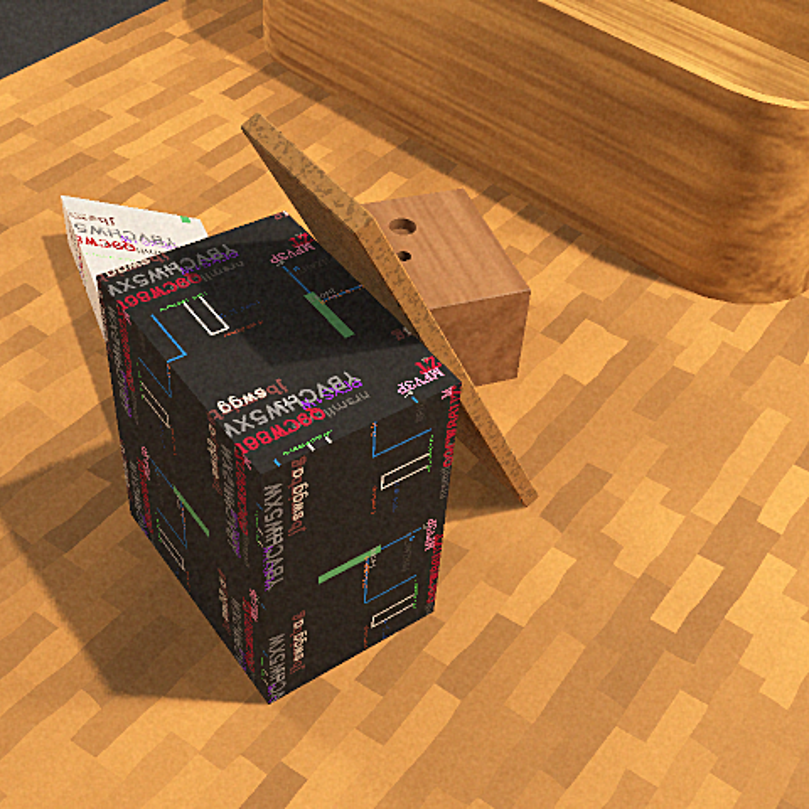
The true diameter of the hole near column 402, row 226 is 1 cm.
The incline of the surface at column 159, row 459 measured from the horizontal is 90 degrees.
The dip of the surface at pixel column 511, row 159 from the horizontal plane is 90 degrees.
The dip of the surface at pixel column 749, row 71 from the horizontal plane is 0 degrees.
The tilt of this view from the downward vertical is 46 degrees.
